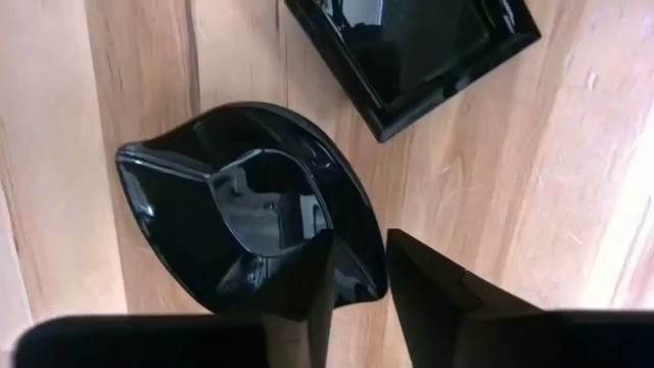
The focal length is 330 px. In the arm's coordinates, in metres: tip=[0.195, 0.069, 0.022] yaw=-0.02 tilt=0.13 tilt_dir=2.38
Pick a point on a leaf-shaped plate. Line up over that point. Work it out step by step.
Leaf-shaped plate: pixel (235, 194)
Spot straight below the gripper: (364, 237)
Offset right in the image ≈ -0.046 m
Offset up in the image ≈ 0.011 m
Image right, in the arm's axes = (cos(yaw), sin(yaw)) = (cos(-0.02), sin(-0.02)) = (1.000, -0.020)
Image up, in the arm's axes = (-sin(yaw), cos(yaw)) = (0.020, 1.000)
Move = offset right * image right + offset up * image up = -0.046 * (1.000, -0.020) + 0.011 * (0.020, 1.000) = (-0.046, 0.012) m
Goal = tip + move = (0.195, 0.069) + (-0.046, 0.012) = (0.149, 0.081) m
Distance to move = sqrt((-0.046)^2 + 0.012^2) = 0.048 m
Lined up before moving (within 0.02 m)? 0.048 >= 0.02, so no
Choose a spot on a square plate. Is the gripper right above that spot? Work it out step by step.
Square plate: pixel (410, 46)
Spot straight below the gripper: (364, 237)
Offset right in the image ≈ 0.015 m
Offset up in the image ≈ 0.063 m
Image right, in the arm's axes = (cos(yaw), sin(yaw)) = (cos(-0.02), sin(-0.02)) = (1.000, -0.020)
Image up, in the arm's axes = (-sin(yaw), cos(yaw)) = (0.020, 1.000)
Move = offset right * image right + offset up * image up = 0.015 * (1.000, -0.020) + 0.063 * (0.020, 1.000) = (0.016, 0.063) m
Goal = tip + move = (0.195, 0.069) + (0.016, 0.063) = (0.211, 0.132) m
Distance to move = sqrt(0.016^2 + 0.063^2) = 0.065 m
Lined up (within 0.02 m)? 0.065 >= 0.02, so no
